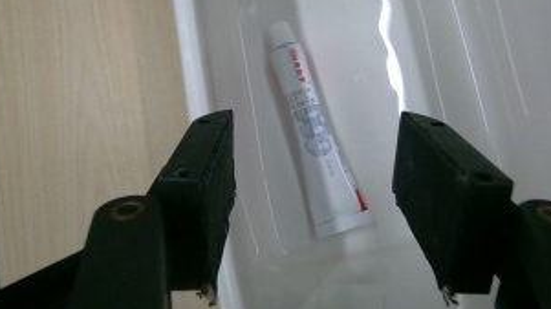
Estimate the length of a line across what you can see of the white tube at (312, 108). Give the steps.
Physical size ≈ 11.9 cm
Endpoints: (295, 41), (343, 230)
Size in the image = sqrt((343 - 295)^2 + (230 - 41)^2) = 195 px
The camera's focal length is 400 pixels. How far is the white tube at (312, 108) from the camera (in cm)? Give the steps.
Distance from the camera = focal length * physical size / size in the image = 400 * 11.9 / 195 = 24.4 cm
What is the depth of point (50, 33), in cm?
27.2
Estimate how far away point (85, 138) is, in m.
0.26
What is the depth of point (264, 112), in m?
0.26
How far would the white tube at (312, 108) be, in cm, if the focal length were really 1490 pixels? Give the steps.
Distance from the camera = focal length * physical size / size in the image = 1490 * 11.9 / 195 = 90.9 cm
